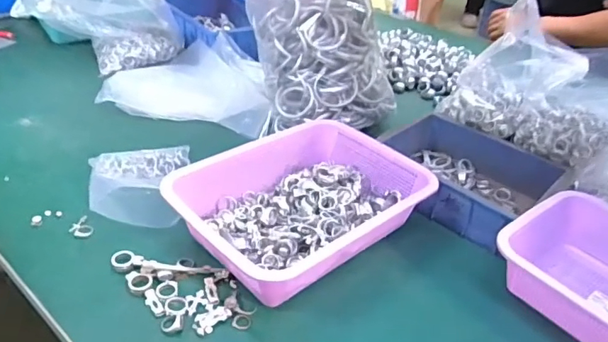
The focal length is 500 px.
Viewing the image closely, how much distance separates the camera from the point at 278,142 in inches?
27.98

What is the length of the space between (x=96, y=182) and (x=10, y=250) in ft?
0.40

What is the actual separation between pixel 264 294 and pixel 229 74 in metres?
0.55

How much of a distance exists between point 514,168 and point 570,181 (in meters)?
0.08

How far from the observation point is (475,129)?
77.6 cm

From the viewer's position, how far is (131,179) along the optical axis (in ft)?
2.30

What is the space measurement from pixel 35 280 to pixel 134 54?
0.61 meters

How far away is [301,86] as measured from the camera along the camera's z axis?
78.2cm

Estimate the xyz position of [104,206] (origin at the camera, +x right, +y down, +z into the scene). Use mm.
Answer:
(-241, 43, 599)

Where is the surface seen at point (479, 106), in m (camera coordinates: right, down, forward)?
(0.272, -0.101, 0.768)

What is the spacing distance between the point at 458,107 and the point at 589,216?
260mm

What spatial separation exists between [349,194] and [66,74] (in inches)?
27.00

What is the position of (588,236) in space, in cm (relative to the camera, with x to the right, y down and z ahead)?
(36.8, 8.5, 64.0)

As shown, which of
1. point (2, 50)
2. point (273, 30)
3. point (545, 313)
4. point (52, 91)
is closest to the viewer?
point (545, 313)

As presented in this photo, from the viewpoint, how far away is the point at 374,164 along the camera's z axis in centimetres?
70.2

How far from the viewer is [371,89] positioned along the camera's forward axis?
0.80 m

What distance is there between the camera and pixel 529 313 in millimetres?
553

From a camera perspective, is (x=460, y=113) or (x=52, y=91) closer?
(x=460, y=113)

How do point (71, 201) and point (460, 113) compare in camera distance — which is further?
point (460, 113)

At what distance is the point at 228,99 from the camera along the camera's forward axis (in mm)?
901

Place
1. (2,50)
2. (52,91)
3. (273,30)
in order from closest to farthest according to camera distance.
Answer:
(273,30) → (52,91) → (2,50)

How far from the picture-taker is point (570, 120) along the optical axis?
28.26 inches

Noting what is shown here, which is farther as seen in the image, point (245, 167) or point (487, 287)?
point (245, 167)
